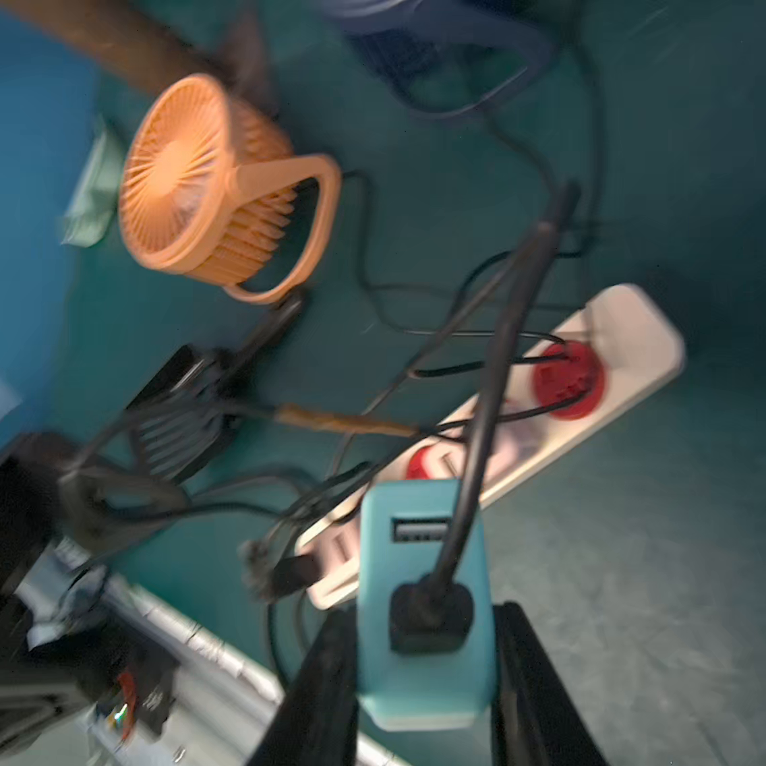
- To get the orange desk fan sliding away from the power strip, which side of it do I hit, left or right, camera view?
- right
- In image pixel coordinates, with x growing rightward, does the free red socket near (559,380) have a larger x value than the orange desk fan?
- yes
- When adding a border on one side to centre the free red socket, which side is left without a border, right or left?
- left
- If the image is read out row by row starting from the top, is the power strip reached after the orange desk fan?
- yes
